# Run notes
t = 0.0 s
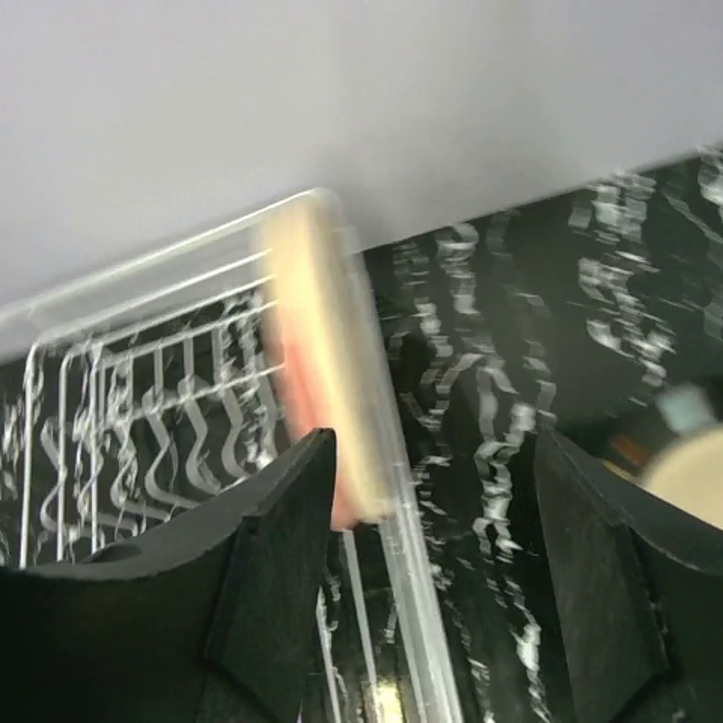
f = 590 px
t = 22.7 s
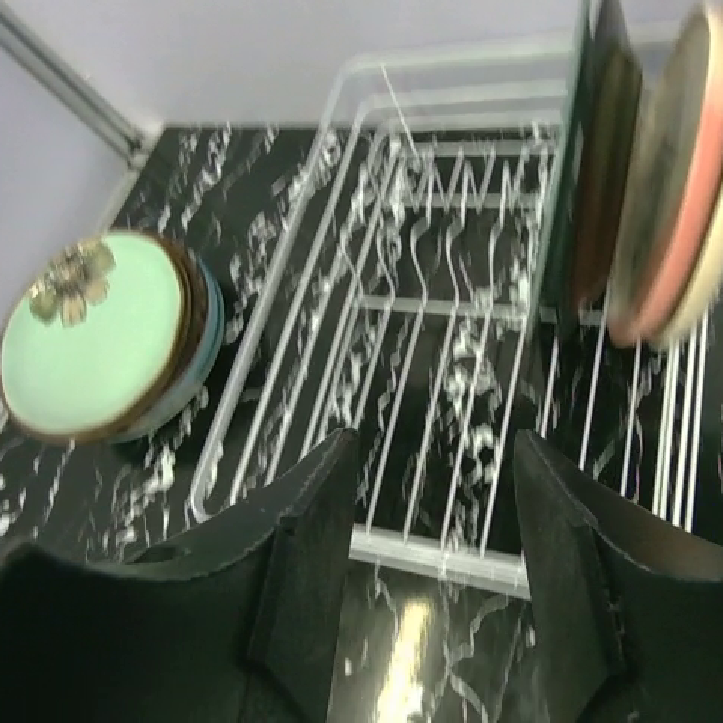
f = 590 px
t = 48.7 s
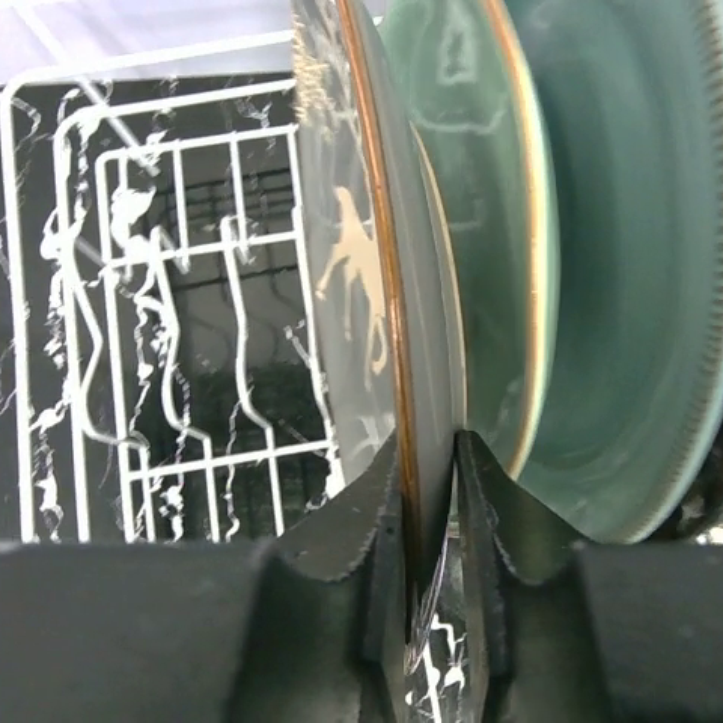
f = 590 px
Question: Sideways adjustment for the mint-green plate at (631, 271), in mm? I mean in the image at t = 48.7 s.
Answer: I need to move sideways to line up with the mint-green plate at (631, 271), and the move is 49 millimetres to the right.

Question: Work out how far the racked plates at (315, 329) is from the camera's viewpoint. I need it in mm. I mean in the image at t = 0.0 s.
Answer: Along the camera's viewing axis, the racked plates at (315, 329) is 278 millimetres out.

